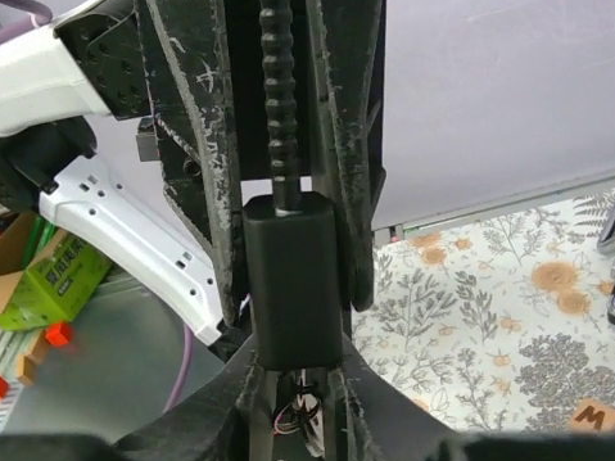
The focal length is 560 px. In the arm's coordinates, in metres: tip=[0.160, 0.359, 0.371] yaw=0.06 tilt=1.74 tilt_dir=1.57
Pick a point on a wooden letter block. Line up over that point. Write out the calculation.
Wooden letter block: pixel (596, 416)
Going straight down, the gripper lands at: (297, 336)
Offset right in the image ≈ 0.127 m
Offset up in the image ≈ 0.158 m (as if seen from straight overhead; perspective puts the point's pixel below the landing spot)
Image right, in the arm's axes = (cos(yaw), sin(yaw)) = (cos(0.06), sin(0.06)) = (0.998, 0.060)
Image up, in the arm's axes = (-sin(yaw), cos(yaw)) = (-0.060, 0.998)
Move = offset right × image right + offset up × image up = 0.127 × (0.998, 0.060) + 0.158 × (-0.060, 0.998) = (0.117, 0.165) m
Target = tip + move = (0.160, 0.359) + (0.117, 0.165) = (0.277, 0.524) m
Length of the move = √(0.117² + 0.165²) = 0.202 m
Already lined up (within 0.02 m)? 0.202 ≥ 0.02, so no
